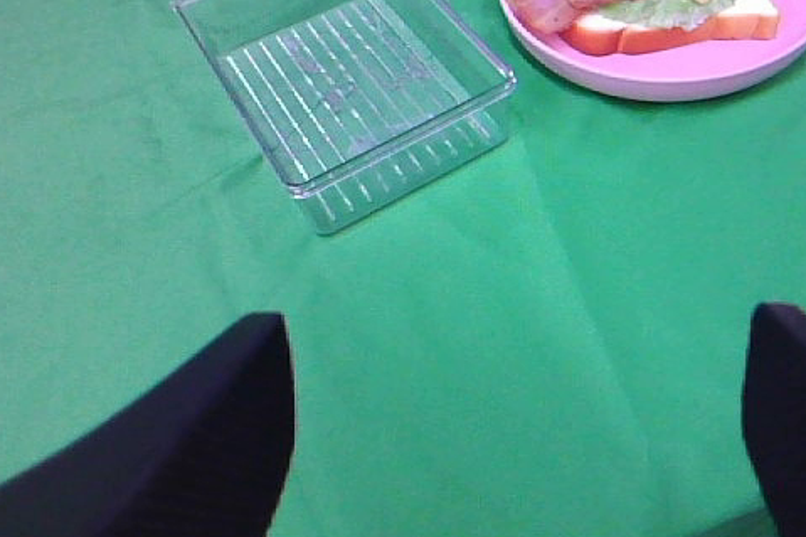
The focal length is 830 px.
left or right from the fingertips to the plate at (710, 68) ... right
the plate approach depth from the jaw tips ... 38.2 cm
